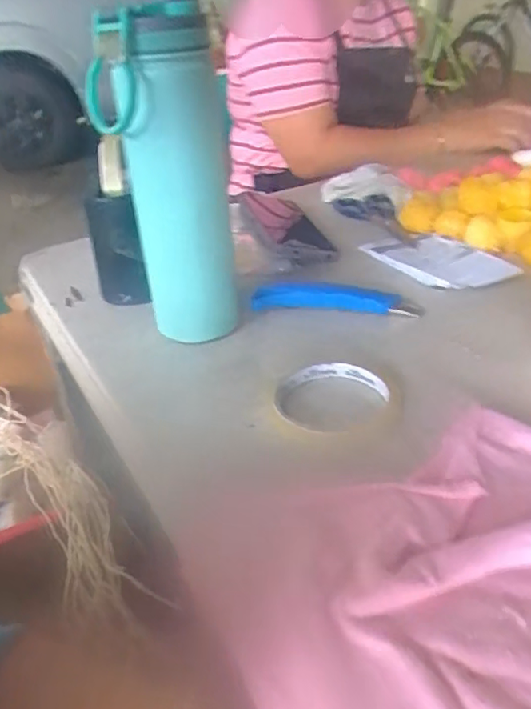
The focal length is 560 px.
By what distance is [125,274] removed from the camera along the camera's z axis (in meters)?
0.524

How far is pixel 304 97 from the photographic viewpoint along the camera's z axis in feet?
3.517

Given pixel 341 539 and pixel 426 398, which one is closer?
pixel 341 539

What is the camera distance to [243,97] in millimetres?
1166

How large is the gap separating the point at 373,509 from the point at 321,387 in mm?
127

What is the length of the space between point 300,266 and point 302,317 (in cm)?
10.2

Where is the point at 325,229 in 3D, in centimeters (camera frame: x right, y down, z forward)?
(7.9, -16.5, 73.7)

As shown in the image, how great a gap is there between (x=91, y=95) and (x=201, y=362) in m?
0.215

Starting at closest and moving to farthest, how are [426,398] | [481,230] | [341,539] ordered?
[341,539]
[426,398]
[481,230]

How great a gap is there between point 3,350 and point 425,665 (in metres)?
0.561

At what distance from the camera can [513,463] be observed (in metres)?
0.324

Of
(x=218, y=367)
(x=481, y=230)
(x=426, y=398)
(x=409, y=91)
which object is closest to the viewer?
(x=426, y=398)

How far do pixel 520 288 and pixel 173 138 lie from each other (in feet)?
1.083

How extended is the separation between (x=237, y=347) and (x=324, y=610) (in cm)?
23.7

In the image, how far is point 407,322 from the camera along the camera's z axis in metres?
0.479

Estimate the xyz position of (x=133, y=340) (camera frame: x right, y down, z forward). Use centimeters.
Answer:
(-11.7, -1.2, 49.6)

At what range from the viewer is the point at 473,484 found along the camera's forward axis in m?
0.304

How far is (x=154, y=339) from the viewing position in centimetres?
49.0

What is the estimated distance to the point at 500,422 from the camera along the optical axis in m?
0.347

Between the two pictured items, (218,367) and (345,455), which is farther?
(218,367)

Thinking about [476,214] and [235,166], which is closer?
[476,214]

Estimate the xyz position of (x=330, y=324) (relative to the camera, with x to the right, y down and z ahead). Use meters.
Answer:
(0.056, -0.026, 0.484)

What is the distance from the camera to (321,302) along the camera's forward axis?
0.504m
